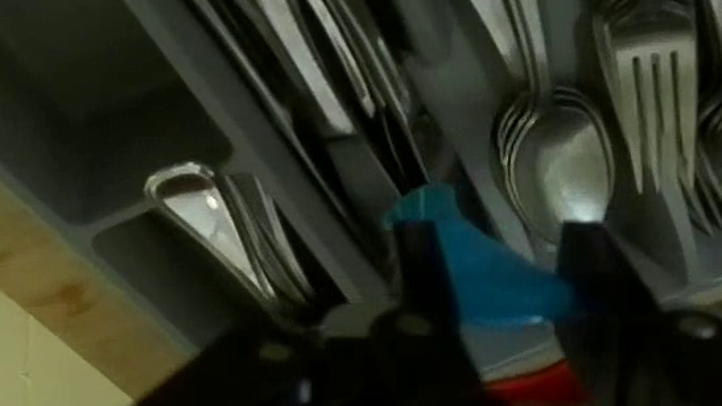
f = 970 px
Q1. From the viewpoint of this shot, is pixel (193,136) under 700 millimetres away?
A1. yes

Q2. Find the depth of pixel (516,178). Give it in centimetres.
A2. 36.6

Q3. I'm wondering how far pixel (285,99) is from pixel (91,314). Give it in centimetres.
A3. 15.5

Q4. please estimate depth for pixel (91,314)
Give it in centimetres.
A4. 41.4

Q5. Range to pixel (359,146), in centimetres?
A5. 34.1

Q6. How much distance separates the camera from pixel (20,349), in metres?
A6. 0.849

